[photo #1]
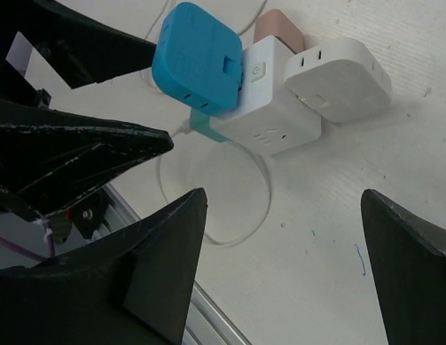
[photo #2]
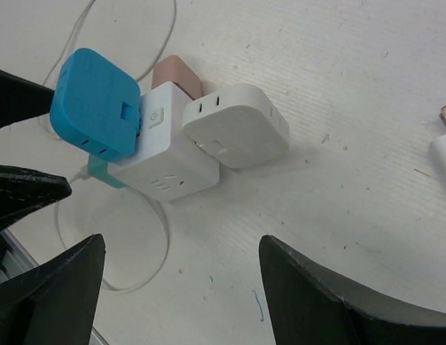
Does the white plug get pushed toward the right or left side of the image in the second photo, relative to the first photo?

Left

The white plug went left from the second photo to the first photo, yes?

No

